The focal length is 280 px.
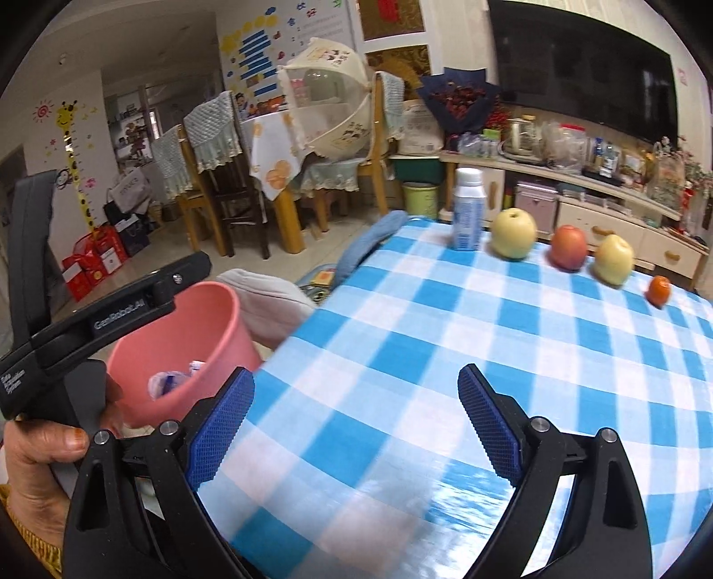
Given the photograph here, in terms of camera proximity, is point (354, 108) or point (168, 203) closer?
point (354, 108)

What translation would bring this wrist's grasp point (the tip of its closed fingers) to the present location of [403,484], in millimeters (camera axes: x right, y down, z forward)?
(32, 108, 41)

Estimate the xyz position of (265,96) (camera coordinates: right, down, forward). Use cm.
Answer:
(-79.4, -168.7, 179.3)

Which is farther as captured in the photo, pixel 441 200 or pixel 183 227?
pixel 183 227

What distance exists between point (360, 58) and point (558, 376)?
4.770ft

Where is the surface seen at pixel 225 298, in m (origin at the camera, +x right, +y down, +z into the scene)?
(-0.173, 0.004, 0.326)

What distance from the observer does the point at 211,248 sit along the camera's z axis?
1.750 meters

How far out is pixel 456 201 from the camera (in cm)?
39.2

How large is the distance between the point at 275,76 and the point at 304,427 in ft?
8.027

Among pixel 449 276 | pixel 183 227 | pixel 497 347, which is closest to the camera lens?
pixel 497 347

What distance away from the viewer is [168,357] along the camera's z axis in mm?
337

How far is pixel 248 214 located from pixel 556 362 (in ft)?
5.765

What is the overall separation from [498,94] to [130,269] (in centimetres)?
307.7

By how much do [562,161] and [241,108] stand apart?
8.421 feet

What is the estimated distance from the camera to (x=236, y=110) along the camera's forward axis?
0.936 m

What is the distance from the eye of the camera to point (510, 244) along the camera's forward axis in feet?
1.235

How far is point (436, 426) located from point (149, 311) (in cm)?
22.0

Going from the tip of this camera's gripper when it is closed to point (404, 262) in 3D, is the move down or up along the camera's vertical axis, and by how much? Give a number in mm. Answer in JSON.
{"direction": "up", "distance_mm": 88}

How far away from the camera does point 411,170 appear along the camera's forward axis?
1.440 meters

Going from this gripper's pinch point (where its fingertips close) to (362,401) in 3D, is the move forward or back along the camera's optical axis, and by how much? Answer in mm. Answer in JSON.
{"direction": "forward", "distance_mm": 109}

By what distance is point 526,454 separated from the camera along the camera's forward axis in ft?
0.189

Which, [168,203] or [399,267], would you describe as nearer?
[399,267]

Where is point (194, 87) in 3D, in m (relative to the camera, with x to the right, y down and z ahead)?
(-2.532, -3.195, 2.742)

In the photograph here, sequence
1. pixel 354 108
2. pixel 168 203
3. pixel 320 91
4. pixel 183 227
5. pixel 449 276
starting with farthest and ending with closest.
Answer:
pixel 168 203 → pixel 183 227 → pixel 320 91 → pixel 354 108 → pixel 449 276

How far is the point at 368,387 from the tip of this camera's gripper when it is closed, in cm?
13.2

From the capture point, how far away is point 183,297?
34.5 centimetres

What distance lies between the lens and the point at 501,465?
0.065 m
